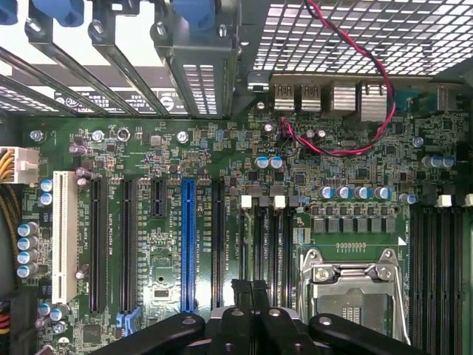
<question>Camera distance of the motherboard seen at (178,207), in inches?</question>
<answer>About 8.1 inches</answer>
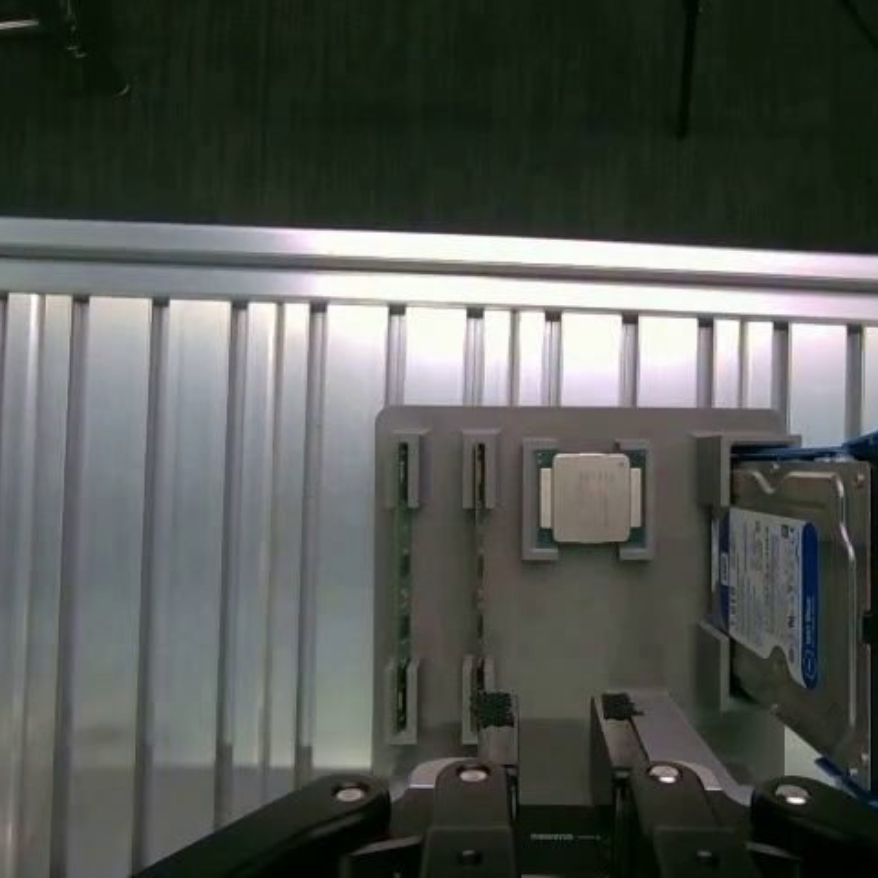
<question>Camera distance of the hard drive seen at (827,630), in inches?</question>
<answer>About 9.4 inches</answer>
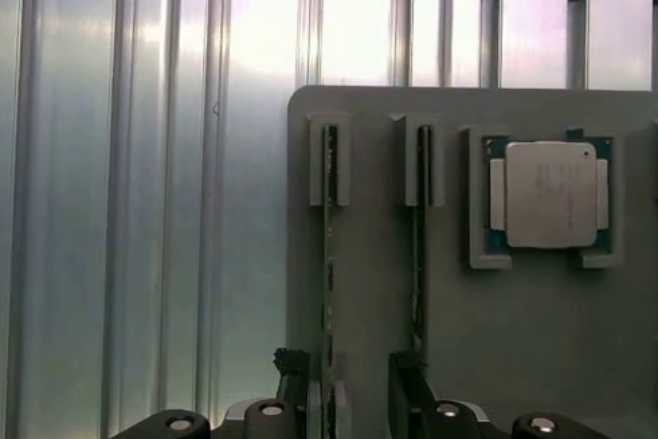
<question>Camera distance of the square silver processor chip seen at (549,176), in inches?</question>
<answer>About 8.3 inches</answer>
